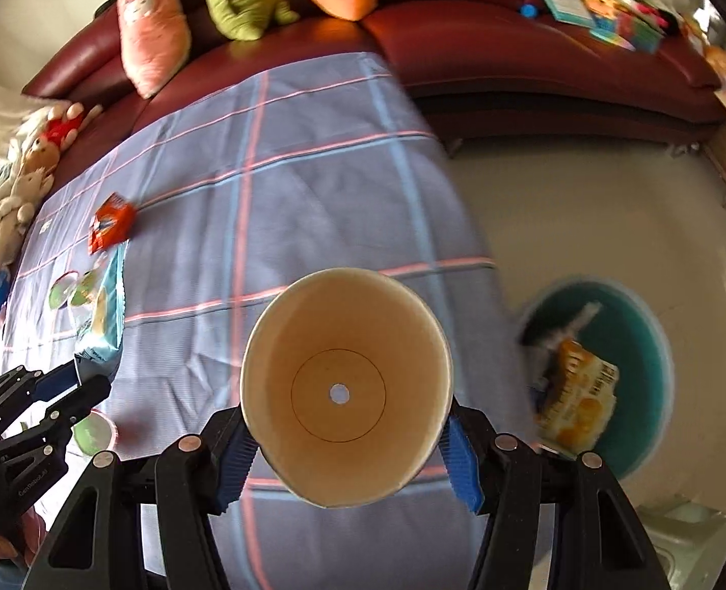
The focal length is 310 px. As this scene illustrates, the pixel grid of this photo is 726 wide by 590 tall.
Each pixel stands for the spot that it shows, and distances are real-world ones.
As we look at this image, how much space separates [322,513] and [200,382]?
0.140m

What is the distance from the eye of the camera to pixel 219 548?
0.544ft

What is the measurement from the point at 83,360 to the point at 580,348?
1.456 ft

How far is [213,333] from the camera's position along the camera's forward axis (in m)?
0.239

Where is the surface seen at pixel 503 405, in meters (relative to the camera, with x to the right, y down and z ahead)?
(0.097, 0.074, 0.189)

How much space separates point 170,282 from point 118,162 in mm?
373

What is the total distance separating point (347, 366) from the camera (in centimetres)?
11.6

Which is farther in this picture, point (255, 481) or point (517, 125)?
point (517, 125)

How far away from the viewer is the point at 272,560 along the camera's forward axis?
16.1cm

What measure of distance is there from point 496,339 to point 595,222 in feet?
2.906

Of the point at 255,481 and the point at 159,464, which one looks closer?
the point at 159,464

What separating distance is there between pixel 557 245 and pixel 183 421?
916 millimetres

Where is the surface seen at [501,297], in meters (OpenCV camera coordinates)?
(0.106, 0.001, 0.224)

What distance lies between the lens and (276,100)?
37.2 cm

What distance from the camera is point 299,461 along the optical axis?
8.7 cm

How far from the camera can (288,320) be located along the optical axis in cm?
10.2

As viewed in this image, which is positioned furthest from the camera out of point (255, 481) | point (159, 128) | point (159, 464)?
point (159, 128)

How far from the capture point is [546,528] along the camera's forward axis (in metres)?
0.143

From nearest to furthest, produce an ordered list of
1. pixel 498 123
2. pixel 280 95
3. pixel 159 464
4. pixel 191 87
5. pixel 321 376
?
pixel 159 464 < pixel 321 376 < pixel 280 95 < pixel 191 87 < pixel 498 123

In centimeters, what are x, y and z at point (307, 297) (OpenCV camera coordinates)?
(-1.8, 0.1, 10.3)

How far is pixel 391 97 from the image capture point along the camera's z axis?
0.333 metres

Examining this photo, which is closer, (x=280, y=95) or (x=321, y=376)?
(x=321, y=376)

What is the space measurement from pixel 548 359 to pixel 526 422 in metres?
0.158
